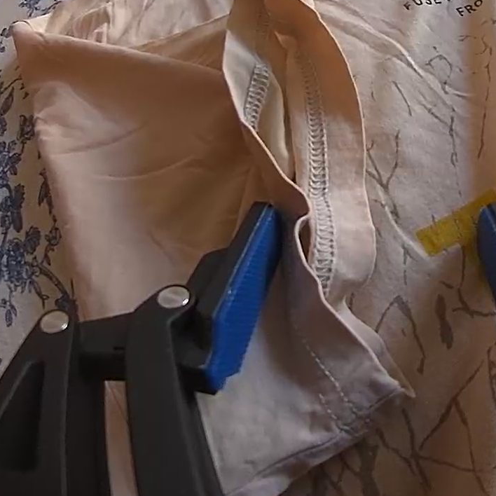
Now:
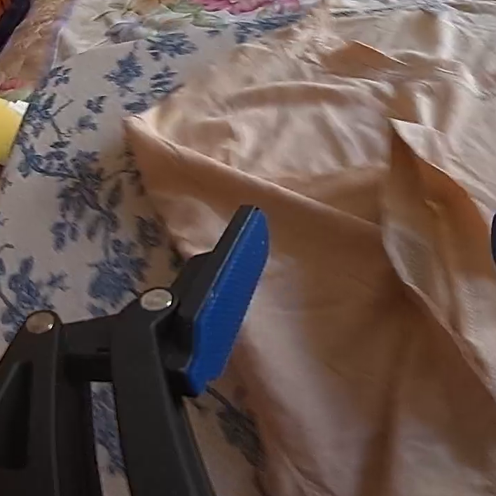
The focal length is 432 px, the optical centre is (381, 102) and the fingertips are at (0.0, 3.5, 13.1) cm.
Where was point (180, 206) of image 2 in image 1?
[43, 91]
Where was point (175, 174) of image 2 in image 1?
[42, 62]
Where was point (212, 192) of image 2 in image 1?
[72, 69]
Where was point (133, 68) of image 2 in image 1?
out of view
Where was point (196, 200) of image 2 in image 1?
[57, 81]
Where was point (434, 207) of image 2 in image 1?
[282, 39]
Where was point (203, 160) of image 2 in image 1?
[68, 41]
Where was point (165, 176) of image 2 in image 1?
[35, 66]
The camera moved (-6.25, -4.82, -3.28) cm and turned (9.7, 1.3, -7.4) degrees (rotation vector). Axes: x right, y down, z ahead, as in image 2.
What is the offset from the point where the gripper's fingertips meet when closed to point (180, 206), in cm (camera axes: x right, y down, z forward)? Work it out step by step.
In image 1: (43, 91)
Lens distortion: too large to triangulate
Depth ≈ 18.2 cm
Right of the camera ≈ -9.4 cm
Down from the camera ≈ 4.8 cm
Offset = (right, down, depth) − fingertips = (-9.4, 4.8, 18.2) − (0.0, 3.5, 13.1) = (-9.4, 1.3, 5.1) cm
If I closed now, would that point be between the fingertips? no
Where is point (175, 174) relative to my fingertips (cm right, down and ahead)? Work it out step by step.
In image 1: (42, 62)
Lens distortion: too large to triangulate
Depth ≈ 19.0 cm
Right of the camera ≈ -9.9 cm
Down from the camera ≈ 3.5 cm
Offset = (right, down, depth) − fingertips = (-9.9, 3.5, 19.0) − (0.0, 3.5, 13.1) = (-9.9, 0.0, 5.9) cm
If I closed now, would that point be between the fingertips? no
